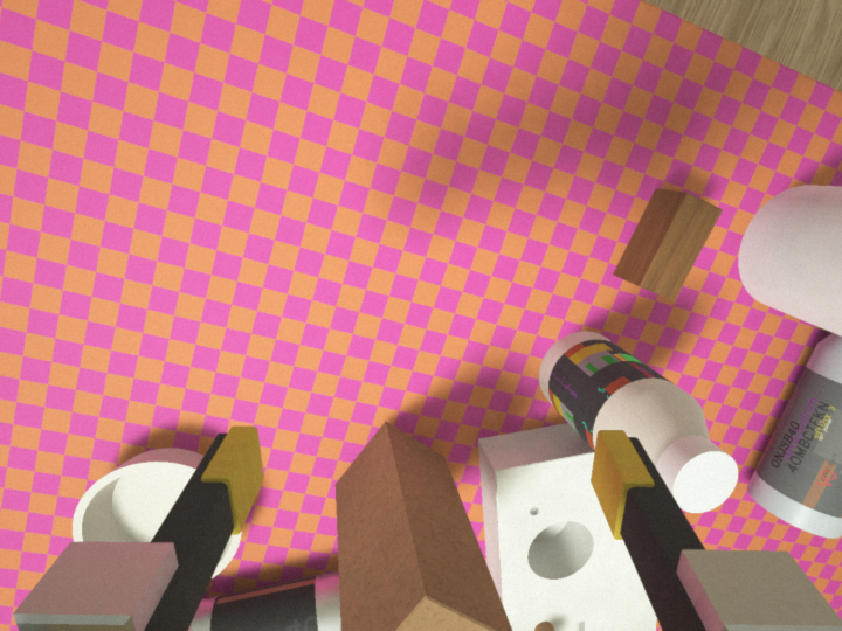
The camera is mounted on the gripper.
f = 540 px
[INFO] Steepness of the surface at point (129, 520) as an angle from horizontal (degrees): 0
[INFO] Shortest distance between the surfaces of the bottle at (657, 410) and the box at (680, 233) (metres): 0.04
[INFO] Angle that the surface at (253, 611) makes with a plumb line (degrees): 21
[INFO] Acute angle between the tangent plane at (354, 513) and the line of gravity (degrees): 0
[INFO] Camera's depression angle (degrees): 70
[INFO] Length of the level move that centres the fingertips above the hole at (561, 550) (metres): 0.19
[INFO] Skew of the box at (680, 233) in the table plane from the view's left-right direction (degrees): 67
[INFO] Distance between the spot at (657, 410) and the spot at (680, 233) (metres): 0.10
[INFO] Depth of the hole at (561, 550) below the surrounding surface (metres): 0.03
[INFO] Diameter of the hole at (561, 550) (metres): 0.04
